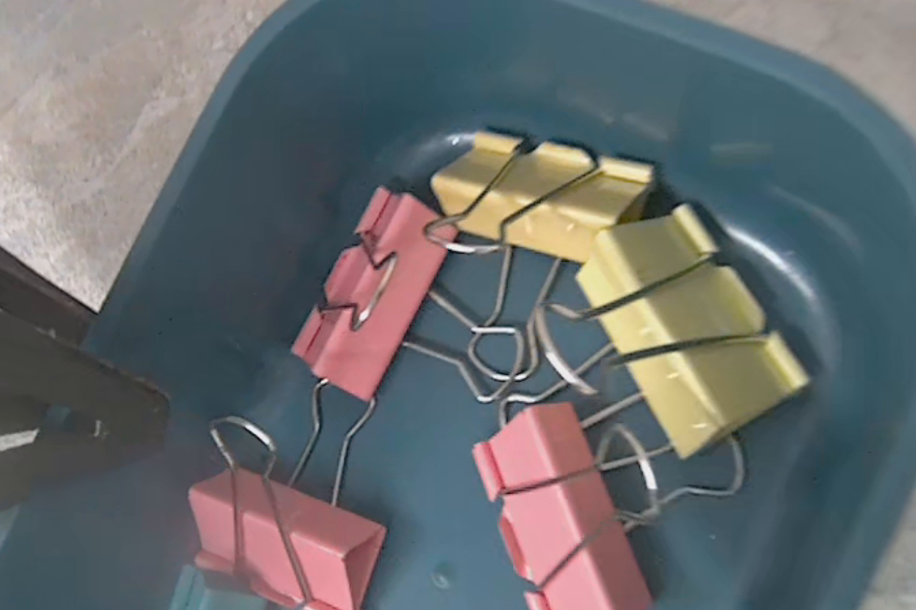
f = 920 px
<question>Could you tell me whether the yellow clip at column 537, row 198 would fit into a gap 0.016m wide? Answer yes or no.</question>
<answer>No.</answer>
